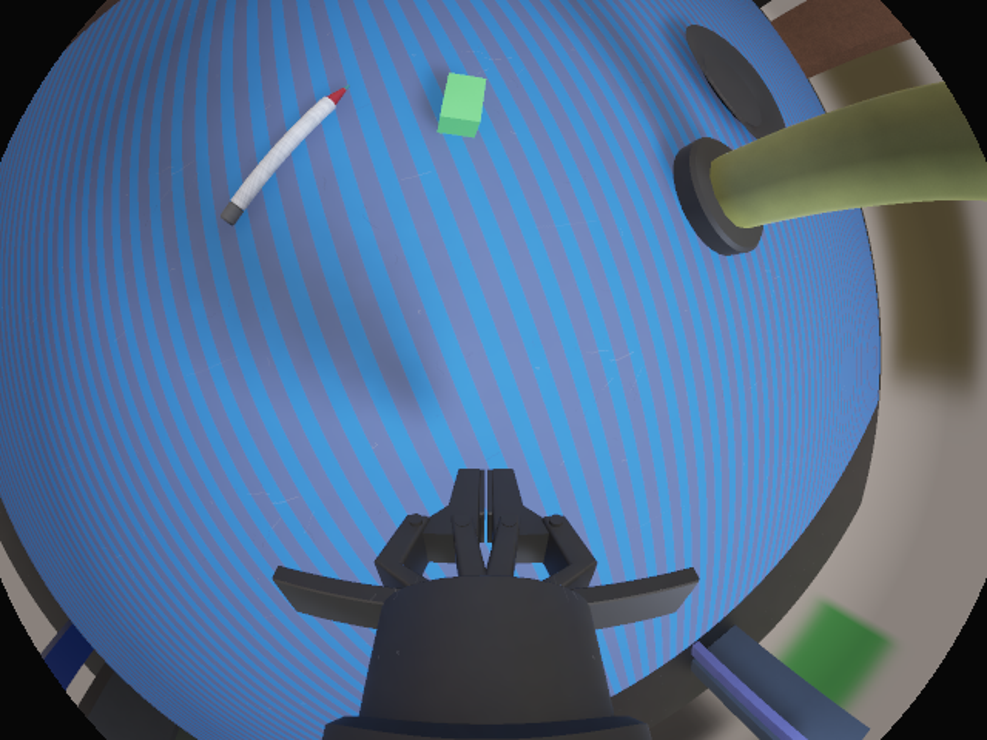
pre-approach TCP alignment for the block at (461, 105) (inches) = left 0, up 6
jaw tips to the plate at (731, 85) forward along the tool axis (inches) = 7
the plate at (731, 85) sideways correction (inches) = right 10
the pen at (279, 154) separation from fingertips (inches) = 7
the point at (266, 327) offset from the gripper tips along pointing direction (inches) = 1
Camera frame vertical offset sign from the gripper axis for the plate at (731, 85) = up
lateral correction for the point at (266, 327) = left
